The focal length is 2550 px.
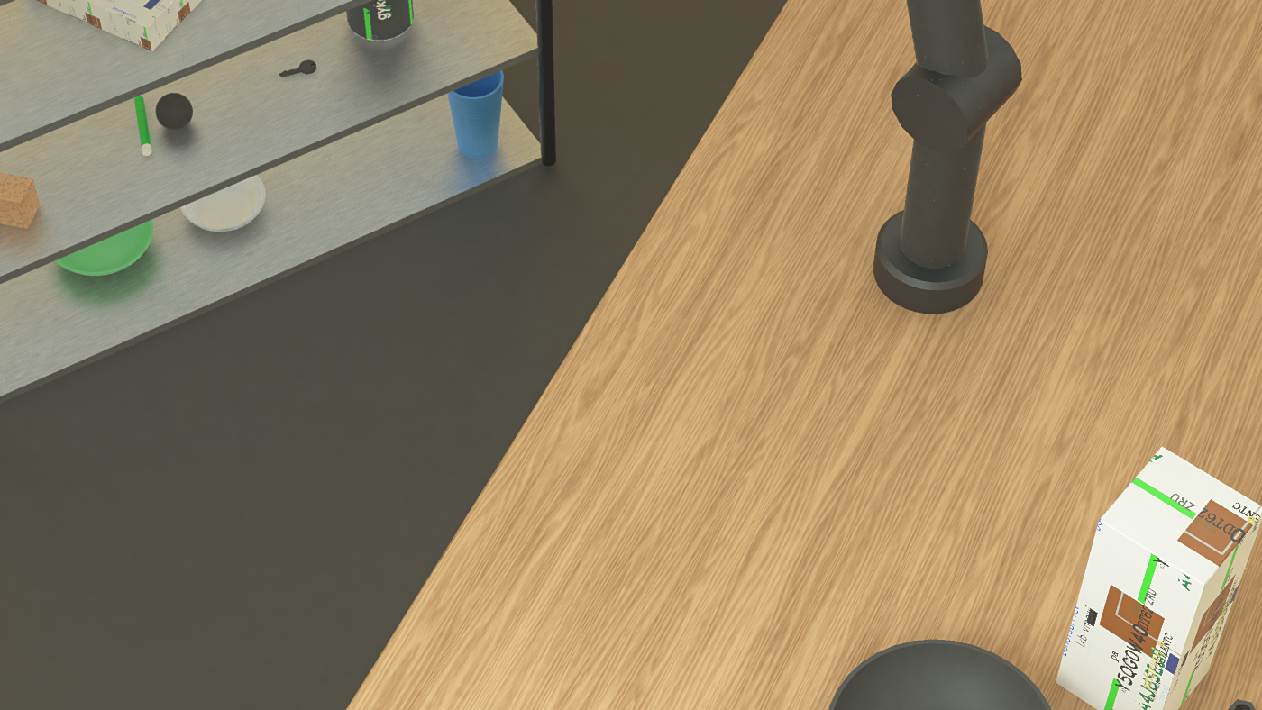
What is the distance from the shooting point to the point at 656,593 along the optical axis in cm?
169.9

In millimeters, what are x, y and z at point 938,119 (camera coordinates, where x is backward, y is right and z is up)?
(-1695, 205, 157)

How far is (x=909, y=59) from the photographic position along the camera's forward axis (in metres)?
2.007

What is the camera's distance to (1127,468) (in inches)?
69.46

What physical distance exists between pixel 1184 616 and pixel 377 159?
161.5 cm

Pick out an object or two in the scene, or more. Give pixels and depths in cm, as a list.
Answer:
- box [1157,587]: 151.4 cm

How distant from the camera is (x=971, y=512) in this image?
1741mm

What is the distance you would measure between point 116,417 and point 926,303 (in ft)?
3.899

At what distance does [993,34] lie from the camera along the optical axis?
170.4 cm

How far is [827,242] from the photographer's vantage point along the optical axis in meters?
1.889

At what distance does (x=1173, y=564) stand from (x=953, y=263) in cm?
39.9

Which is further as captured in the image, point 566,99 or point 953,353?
point 566,99

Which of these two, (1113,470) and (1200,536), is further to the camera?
(1113,470)

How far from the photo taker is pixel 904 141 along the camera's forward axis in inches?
76.89

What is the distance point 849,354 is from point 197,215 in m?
1.259

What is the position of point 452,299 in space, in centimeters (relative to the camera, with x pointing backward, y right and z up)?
(-284.0, -19.9, 6.2)

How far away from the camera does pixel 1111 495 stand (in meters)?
1.750

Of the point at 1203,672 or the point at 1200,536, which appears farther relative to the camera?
the point at 1203,672
